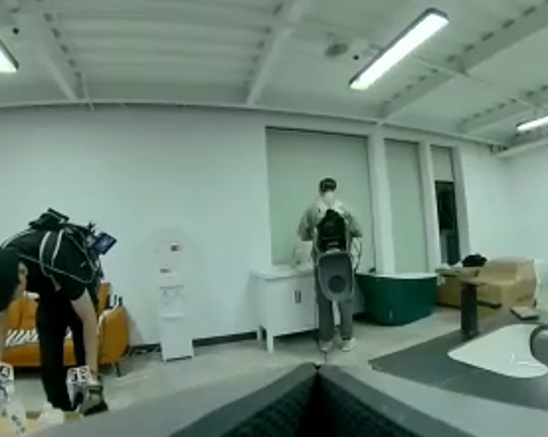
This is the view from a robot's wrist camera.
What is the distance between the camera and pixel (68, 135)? 2.79 m
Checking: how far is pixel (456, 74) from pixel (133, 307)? 3.95 m
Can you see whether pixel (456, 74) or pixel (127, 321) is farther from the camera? pixel (127, 321)
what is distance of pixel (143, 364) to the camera 2.52 m
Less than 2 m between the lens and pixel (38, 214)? nope
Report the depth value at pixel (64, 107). 2.79 m
